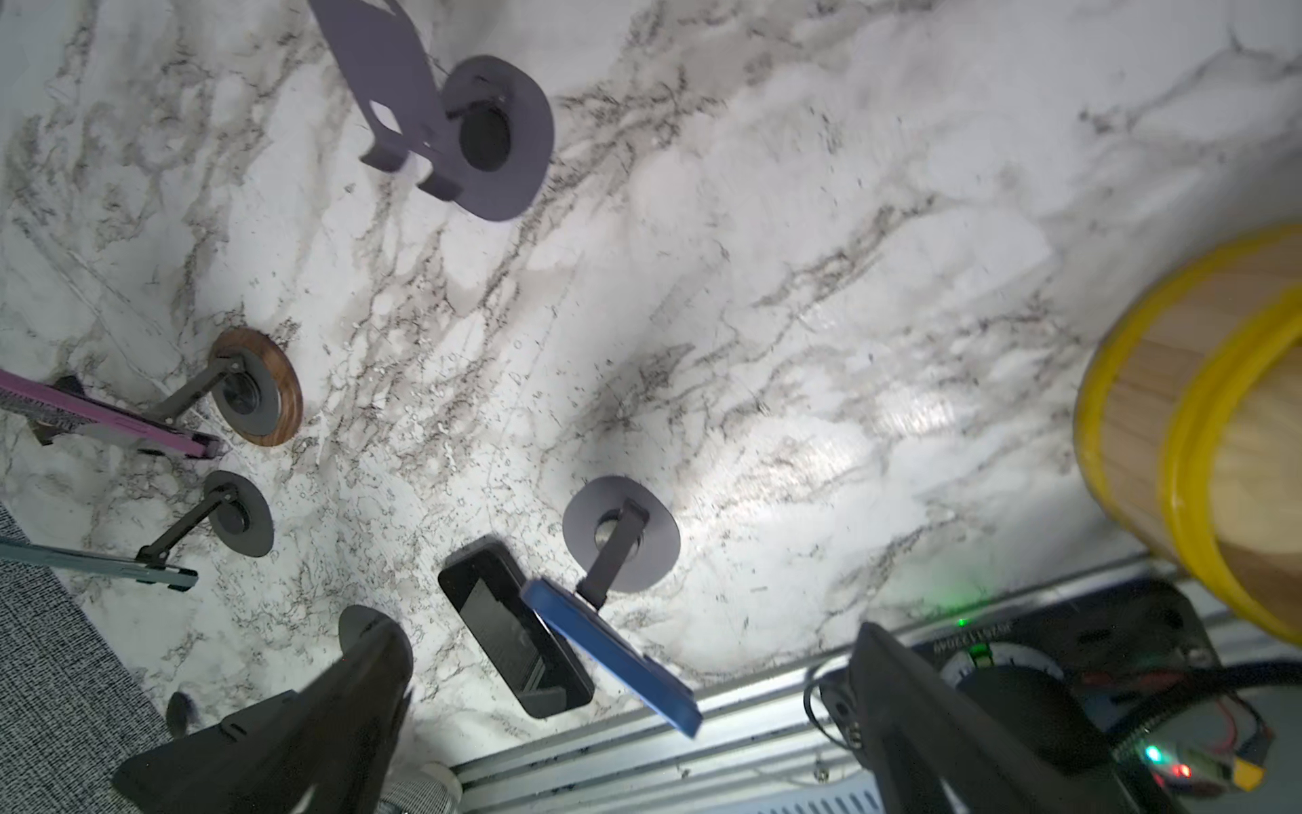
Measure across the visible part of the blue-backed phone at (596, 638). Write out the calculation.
Physical span ≈ 6.6 cm
Opposite edges: (528, 584), (702, 722)
Span in pixels = sqrt((702 - 528)^2 + (722 - 584)^2) = 222 px
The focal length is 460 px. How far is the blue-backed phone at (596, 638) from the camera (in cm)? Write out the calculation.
Depth = focal length * physical span / span in pixels = 460 * 6.6 / 222 = 13.7 cm
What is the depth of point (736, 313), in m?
0.270
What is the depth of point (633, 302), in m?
0.284
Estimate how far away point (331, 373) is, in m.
0.361
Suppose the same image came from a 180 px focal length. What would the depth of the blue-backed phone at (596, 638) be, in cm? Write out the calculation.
Depth = focal length * physical span / span in pixels = 180 * 6.6 / 222 = 5.4 cm
